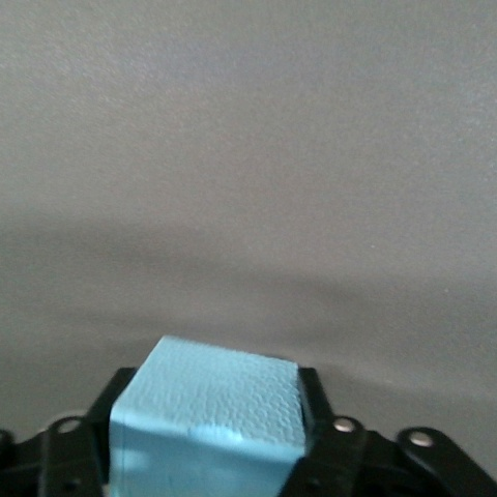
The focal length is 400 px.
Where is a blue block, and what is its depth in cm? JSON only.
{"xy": [207, 424], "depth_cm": 11.6}
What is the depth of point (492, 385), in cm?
16.5
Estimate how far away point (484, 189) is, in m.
0.153
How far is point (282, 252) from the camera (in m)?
0.162
